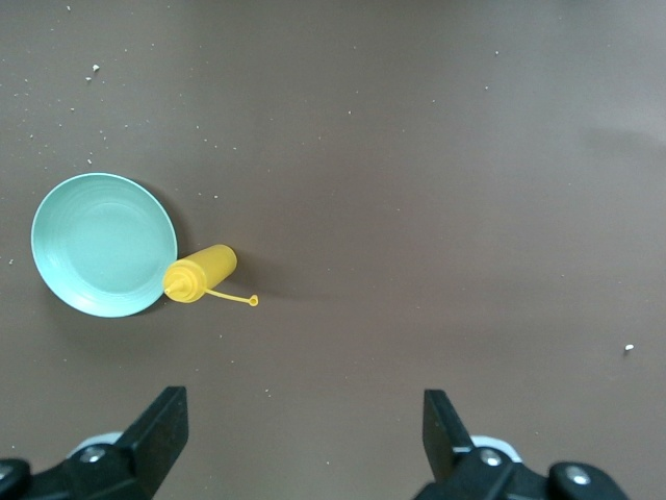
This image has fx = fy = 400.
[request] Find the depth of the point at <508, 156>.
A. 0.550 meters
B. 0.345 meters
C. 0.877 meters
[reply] A
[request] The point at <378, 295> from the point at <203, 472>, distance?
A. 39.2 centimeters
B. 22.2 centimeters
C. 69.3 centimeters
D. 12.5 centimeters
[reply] A
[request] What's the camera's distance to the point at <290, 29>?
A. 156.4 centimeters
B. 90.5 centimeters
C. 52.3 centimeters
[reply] C
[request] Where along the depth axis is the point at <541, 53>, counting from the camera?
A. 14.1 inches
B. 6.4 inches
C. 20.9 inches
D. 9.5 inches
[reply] C
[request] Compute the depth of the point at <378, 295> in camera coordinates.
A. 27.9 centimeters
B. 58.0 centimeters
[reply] B
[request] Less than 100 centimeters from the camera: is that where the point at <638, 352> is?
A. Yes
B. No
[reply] A
